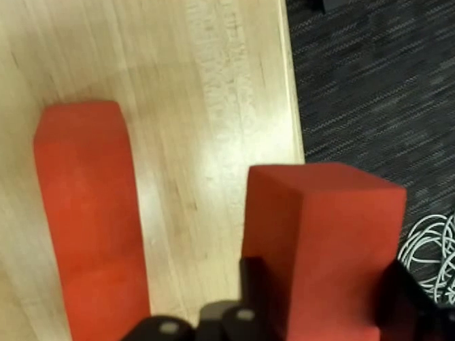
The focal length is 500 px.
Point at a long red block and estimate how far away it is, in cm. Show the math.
Location: (83, 159)
Edge pixels: (52, 242), (140, 228)
Span in pixels = √((140 - 52)² + (242 - 228)²) = 89 px
Physical span ≈ 3.5 cm
Depth = focal length × physical span / span in pixels = 500 × 3.5 / 89 = 19.7 cm
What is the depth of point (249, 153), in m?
0.28
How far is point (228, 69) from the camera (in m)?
0.26
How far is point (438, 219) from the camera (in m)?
1.61
